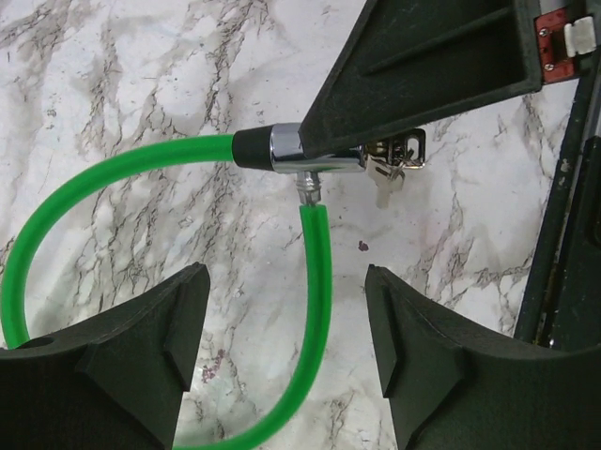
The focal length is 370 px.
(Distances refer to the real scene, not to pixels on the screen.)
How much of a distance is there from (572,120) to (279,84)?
0.932ft

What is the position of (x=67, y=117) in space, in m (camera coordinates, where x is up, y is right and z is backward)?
(0.092, -0.194, -0.299)

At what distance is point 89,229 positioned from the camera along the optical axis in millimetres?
279

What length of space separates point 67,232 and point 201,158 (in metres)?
0.172

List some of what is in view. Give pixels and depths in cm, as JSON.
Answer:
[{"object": "key", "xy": [390, 173], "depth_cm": 16.1}, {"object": "cylinder", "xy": [287, 150], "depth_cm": 15.1}]

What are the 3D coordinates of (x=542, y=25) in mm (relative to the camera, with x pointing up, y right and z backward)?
(60, 70, -106)

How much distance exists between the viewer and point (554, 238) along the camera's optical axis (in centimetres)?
32.1

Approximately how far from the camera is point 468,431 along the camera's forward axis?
0.064 metres

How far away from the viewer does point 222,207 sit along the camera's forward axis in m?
0.294

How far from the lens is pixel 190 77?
12.58 inches

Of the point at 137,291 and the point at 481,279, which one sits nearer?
the point at 137,291

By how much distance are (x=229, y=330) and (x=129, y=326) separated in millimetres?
196

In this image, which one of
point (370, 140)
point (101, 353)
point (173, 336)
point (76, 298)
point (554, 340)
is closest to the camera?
point (101, 353)

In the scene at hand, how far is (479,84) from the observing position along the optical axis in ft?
0.389

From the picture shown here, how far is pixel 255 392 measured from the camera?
10.37 inches

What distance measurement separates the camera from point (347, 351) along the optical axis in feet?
0.910

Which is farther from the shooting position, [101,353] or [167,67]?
[167,67]

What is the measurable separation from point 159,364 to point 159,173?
22.8 centimetres
